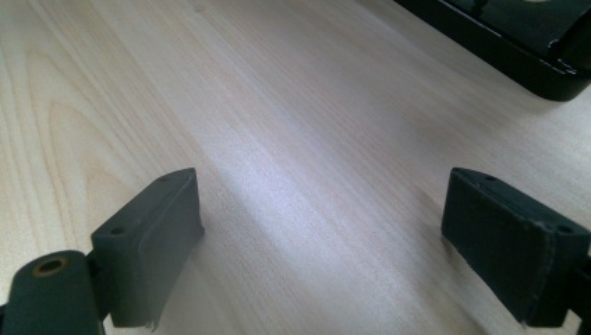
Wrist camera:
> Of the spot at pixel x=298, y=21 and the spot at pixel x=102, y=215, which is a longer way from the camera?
the spot at pixel x=298, y=21
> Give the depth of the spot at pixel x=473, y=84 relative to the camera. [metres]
0.131 m
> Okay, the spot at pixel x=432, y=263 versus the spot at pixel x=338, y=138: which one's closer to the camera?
the spot at pixel x=432, y=263
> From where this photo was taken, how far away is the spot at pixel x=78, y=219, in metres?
0.104 m
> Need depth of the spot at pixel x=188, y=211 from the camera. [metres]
0.081 m
